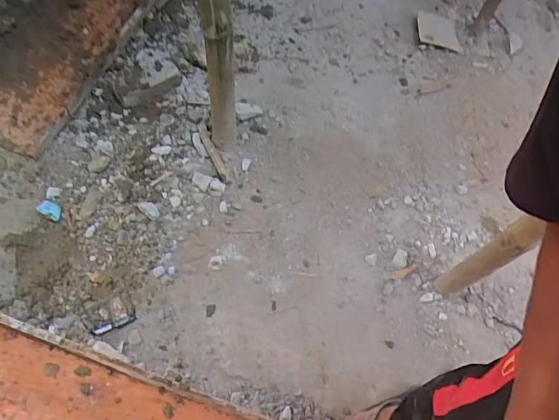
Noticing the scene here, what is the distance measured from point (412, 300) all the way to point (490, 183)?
0.470 metres

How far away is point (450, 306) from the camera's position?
1.188 m

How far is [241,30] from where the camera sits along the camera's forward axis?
1.779 metres

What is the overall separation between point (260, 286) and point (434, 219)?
0.541 metres

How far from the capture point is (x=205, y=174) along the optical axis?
1339 mm

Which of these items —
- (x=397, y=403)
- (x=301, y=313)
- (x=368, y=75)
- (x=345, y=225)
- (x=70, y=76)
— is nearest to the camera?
(x=397, y=403)

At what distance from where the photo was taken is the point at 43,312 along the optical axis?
110.8cm

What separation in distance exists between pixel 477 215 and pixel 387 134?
1.202 ft

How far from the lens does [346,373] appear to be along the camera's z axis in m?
1.089

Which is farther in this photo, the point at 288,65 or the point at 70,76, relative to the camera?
the point at 288,65

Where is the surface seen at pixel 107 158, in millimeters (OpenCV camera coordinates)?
(-511, -153, 1348)

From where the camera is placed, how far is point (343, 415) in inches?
40.81

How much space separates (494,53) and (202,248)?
1.245 metres

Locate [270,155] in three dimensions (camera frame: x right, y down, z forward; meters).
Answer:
(-0.026, -0.168, 1.400)

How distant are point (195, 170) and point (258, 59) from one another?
1.949 ft

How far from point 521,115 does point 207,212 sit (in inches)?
42.78

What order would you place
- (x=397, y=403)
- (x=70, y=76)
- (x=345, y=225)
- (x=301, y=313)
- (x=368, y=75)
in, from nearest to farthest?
(x=397, y=403) → (x=301, y=313) → (x=345, y=225) → (x=70, y=76) → (x=368, y=75)

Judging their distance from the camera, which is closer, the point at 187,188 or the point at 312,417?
the point at 312,417

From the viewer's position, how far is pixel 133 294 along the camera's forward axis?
1.152 meters

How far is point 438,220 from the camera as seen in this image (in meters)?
1.310

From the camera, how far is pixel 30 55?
56.01 inches

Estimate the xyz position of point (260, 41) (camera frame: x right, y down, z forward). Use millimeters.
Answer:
(-74, -654, 1771)
